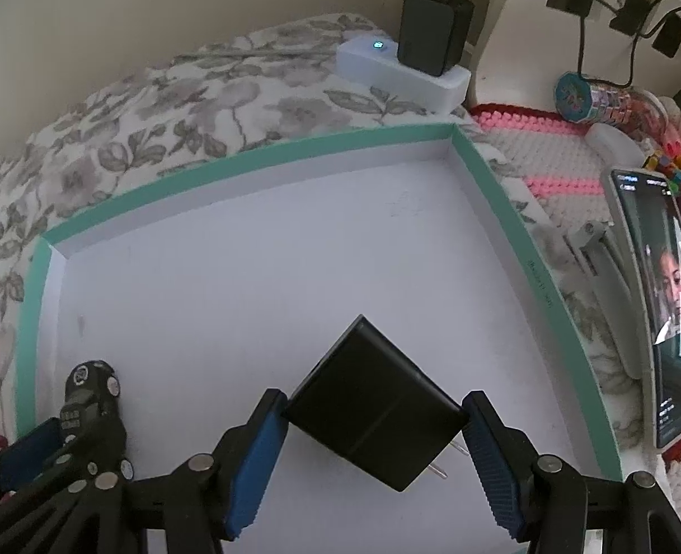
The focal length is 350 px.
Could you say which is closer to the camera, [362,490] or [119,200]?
[362,490]

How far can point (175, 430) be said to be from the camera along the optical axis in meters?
0.14

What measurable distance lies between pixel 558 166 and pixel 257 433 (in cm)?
29.9

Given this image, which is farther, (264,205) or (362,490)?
(264,205)

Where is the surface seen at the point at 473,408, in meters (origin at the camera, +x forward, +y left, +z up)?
(0.097, -0.042, -0.041)

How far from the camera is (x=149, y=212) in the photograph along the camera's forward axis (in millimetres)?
197

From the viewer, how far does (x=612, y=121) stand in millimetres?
247

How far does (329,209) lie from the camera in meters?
0.20

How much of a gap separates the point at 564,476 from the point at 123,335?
21.0cm

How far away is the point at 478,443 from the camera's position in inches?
3.57

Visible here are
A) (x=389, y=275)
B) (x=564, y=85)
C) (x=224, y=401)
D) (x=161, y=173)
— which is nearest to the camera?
(x=224, y=401)

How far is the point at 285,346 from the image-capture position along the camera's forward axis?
0.535 feet

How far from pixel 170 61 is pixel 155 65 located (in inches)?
0.93

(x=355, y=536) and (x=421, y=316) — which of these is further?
(x=421, y=316)

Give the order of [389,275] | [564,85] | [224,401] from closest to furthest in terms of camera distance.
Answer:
[224,401] → [389,275] → [564,85]

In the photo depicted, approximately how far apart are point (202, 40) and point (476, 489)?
0.53 meters

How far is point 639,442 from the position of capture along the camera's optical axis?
12.5 centimetres

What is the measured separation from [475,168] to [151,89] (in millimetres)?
349

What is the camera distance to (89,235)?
19.2 cm

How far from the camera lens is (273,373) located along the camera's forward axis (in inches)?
6.17

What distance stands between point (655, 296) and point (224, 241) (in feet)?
0.80

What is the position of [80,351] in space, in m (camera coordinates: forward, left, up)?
(0.164, 0.162, -0.041)

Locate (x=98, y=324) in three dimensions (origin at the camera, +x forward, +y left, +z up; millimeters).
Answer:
(172, 150, -25)
